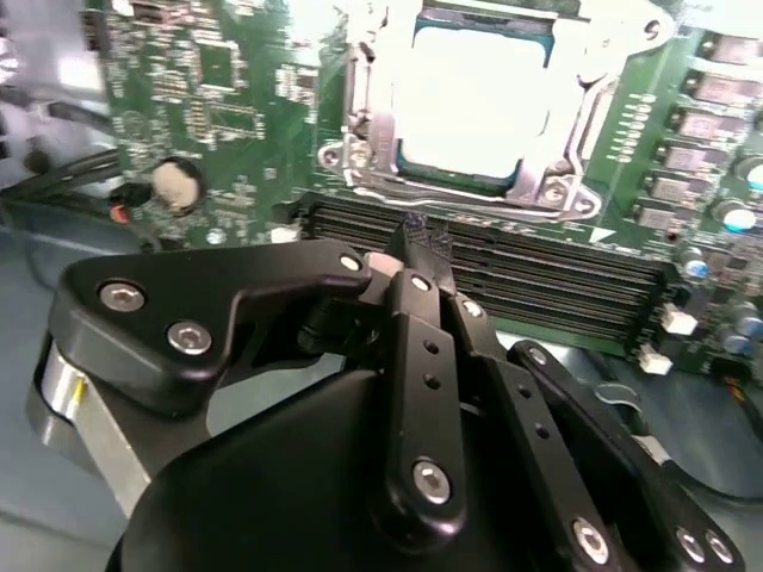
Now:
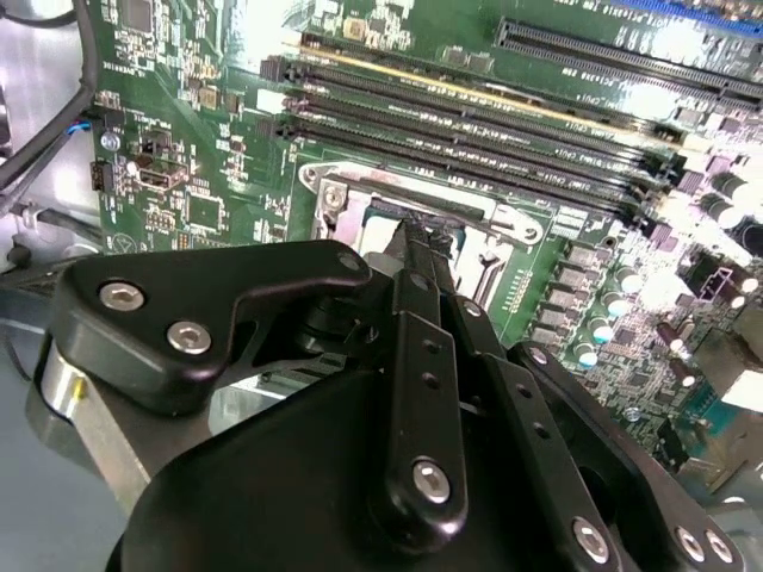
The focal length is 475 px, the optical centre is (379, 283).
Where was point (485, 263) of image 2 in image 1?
[585, 86]
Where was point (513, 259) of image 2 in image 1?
[626, 76]
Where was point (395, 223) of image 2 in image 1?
[454, 34]
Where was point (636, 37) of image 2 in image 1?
out of view
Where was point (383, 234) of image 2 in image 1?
[438, 56]
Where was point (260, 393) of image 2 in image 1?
hidden
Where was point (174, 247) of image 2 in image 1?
[188, 120]
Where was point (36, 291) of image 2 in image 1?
[58, 204]
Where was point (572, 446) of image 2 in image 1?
on the gripper
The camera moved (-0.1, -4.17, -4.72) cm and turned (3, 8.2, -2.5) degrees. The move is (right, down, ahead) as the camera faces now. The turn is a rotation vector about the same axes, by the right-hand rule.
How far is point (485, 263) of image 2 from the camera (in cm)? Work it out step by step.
Same point in image 1: (585, 86)
Lens distortion: small
Corrected for the turn = (585, 86) rotated by (-3, -8.2, 2.5) degrees = (513, 131)
Shift in y = 131 - 263 = -132 px
Pixels from centre = 131 - 283 = -152 px
Depth = (focal length * move down - pixels from centre * move ahead) / shift = (475 * (-4.17) - (-152) * (-4.72)) / (-132) = (-1980.75 - 717.44) / (-132) = -2698.19 / (-132) = 20.4 cm
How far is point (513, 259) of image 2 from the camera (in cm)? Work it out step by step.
Same point in image 1: (626, 76)
Lens distortion: small
Corrected for the turn = (626, 76) rotated by (-3, -8.2, 2.5) degrees = (549, 125)
Shift in y = 125 - 259 = -134 px
Pixels from centre = 125 - 283 = -158 px
Depth = (focal length * move down - pixels from centre * move ahead) / shift = (475 * (-4.17) - (-158) * (-4.72)) / (-134) = (-1980.75 - 745.76) / (-134) = -2726.51 / (-134) = 20.3 cm
